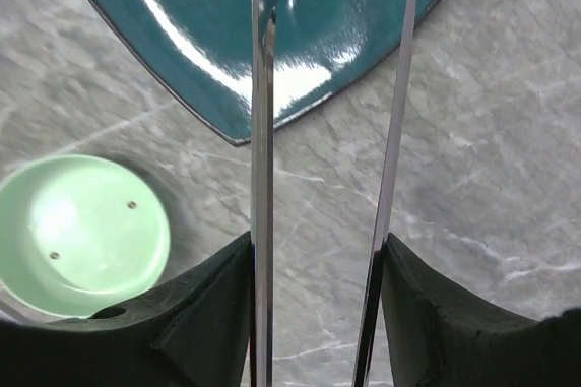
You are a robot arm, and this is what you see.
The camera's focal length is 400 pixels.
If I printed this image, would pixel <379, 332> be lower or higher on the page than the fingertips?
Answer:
lower
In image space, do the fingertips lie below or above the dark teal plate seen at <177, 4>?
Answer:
below
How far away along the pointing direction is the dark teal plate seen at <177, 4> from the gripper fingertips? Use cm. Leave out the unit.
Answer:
14.7
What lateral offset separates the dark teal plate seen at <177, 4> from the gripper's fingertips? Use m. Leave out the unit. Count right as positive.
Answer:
-0.086
